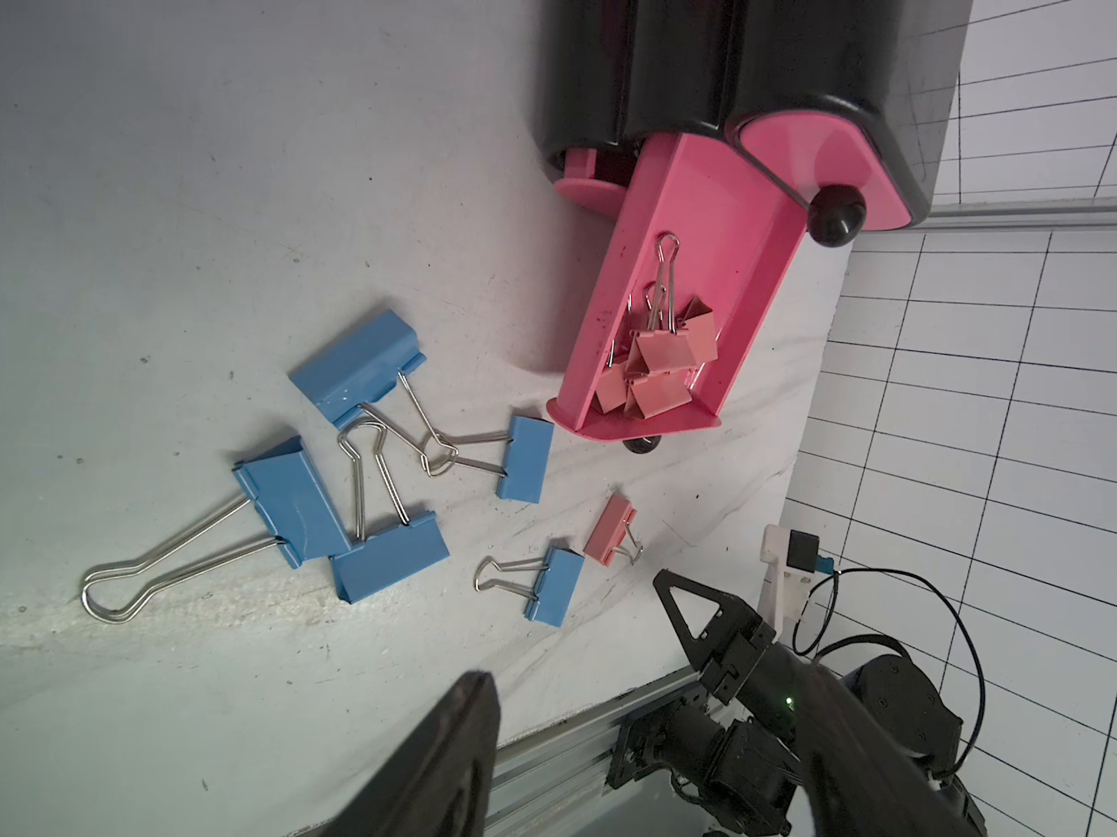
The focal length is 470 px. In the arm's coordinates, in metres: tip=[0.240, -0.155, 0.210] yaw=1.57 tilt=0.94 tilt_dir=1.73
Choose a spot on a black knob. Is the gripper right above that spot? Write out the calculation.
Black knob: pixel (835, 219)
Going straight down, the gripper lands at: (280, 459)
Gap right in the image ~ 0.222 m
Gap up in the image ~ 0.091 m
Image right, in the arm's axes = (cos(yaw), sin(yaw)) = (cos(1.57), sin(1.57)) = (0.001, 1.000)
Image up, in the arm's axes = (-sin(yaw), cos(yaw)) = (-1.000, 0.001)
Move = gap right * image right + gap up * image up = 0.222 * (0.001, 1.000) + 0.091 * (-1.000, 0.001) = (-0.091, 0.222) m
New position = tip + move = (0.240, -0.155) + (-0.091, 0.222) = (0.149, 0.067) m
Length of the move = sqrt((-0.091)**2 + 0.222**2) = 0.240 m
Lined up (within 0.02 m)? 0.240 >= 0.02, so no
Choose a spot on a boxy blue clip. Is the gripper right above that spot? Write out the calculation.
Boxy blue clip: pixel (351, 376)
Going straight down, the gripper lands at: (280, 459)
Gap right in the image ~ 0.033 m
Gap up in the image ~ 0.027 m
Image right, in the arm's axes = (cos(yaw), sin(yaw)) = (cos(1.57), sin(1.57)) = (0.001, 1.000)
Image up, in the arm's axes = (-sin(yaw), cos(yaw)) = (-1.000, 0.001)
Move = gap right * image right + gap up * image up = 0.033 * (0.001, 1.000) + 0.027 * (-1.000, 0.001) = (-0.027, 0.033) m
New position = tip + move = (0.240, -0.155) + (-0.027, 0.033) = (0.213, -0.122) m
Length of the move = sqrt((-0.027)**2 + 0.033**2) = 0.043 m
Lined up (within 0.02 m)? 0.043 >= 0.02, so no
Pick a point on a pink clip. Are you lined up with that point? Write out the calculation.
Pink clip: pixel (611, 527)
Going straight down, the gripper lands at: (280, 459)
Gap right in the image ~ 0.214 m
Gap up in the image ~ -0.134 m
Image right, in the arm's axes = (cos(yaw), sin(yaw)) = (cos(1.57), sin(1.57)) = (0.001, 1.000)
Image up, in the arm's axes = (-sin(yaw), cos(yaw)) = (-1.000, 0.001)
Move = gap right * image right + gap up * image up = 0.214 * (0.001, 1.000) + (-0.134) * (-1.000, 0.001) = (0.134, 0.214) m
New position = tip + move = (0.240, -0.155) + (0.134, 0.214) = (0.374, 0.059) m
Length of the move = sqrt(0.134**2 + 0.214**2) = 0.252 m
Lined up (within 0.02 m)? 0.252 >= 0.02, so no
